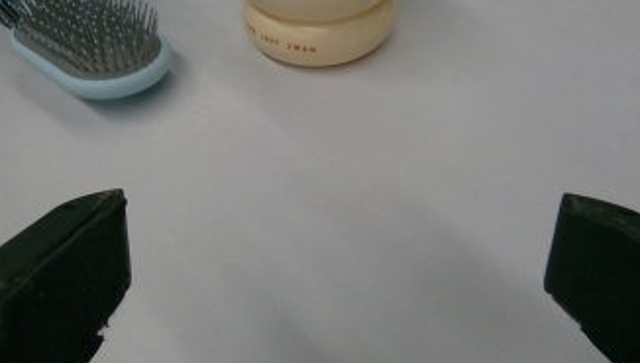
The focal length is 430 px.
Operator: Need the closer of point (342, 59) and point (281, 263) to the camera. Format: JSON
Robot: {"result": "point (281, 263)"}
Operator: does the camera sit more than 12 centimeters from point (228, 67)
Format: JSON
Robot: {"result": true}
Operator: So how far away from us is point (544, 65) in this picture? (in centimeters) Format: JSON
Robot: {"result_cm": 27.4}
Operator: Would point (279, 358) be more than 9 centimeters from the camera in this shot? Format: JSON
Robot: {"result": true}
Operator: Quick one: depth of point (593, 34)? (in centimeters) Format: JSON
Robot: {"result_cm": 29.4}
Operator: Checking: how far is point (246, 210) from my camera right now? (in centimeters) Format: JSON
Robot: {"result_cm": 21.1}
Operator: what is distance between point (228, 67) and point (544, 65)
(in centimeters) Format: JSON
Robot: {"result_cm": 20.2}
